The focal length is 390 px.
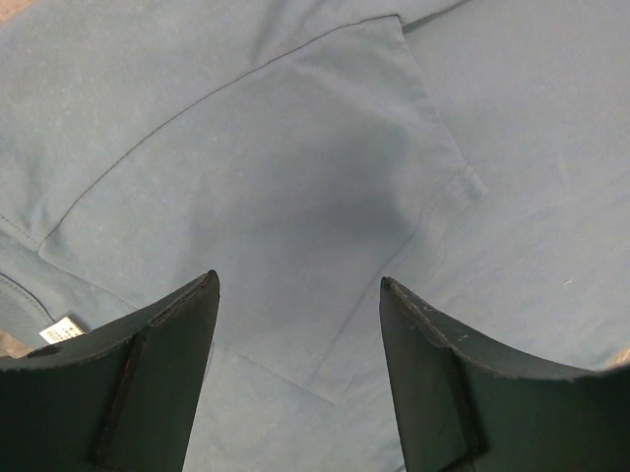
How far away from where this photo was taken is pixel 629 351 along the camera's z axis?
0.302 meters

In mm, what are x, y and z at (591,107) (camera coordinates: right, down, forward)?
(185, -88, 255)

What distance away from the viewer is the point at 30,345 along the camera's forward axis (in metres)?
0.222

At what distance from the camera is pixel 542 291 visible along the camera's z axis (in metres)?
0.277

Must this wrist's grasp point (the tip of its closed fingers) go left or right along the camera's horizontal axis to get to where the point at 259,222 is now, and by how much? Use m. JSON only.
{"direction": "left", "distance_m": 0.027}

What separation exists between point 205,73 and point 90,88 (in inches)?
2.37

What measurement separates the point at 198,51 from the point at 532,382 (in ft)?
0.710

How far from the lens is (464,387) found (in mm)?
67

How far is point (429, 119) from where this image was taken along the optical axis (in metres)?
0.237

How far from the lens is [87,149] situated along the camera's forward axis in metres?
0.206

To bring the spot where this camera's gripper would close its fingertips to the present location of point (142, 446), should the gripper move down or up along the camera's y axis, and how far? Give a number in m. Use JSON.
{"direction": "down", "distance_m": 0.029}

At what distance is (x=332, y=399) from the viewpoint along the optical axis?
0.871 feet

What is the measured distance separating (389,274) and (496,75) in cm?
14.2

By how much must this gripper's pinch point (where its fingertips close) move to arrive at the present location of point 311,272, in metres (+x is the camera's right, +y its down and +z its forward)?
(0.005, 0.004, 0.094)

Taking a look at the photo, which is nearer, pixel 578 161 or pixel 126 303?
pixel 126 303

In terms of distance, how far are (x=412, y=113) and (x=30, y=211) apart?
0.225 meters

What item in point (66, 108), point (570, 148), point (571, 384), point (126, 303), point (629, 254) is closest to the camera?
point (571, 384)

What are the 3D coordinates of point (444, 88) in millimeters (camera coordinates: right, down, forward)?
(80, -92, 235)

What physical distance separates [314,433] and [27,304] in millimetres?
198

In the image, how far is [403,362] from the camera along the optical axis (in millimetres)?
112

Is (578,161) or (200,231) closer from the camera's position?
(200,231)

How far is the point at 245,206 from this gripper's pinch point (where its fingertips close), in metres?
0.094

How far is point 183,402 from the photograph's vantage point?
0.112 meters

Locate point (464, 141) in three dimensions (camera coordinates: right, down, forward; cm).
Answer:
(9.6, -6.2, 24.4)

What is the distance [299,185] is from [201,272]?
0.079 m

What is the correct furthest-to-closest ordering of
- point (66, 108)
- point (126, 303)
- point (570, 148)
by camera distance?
point (570, 148), point (126, 303), point (66, 108)
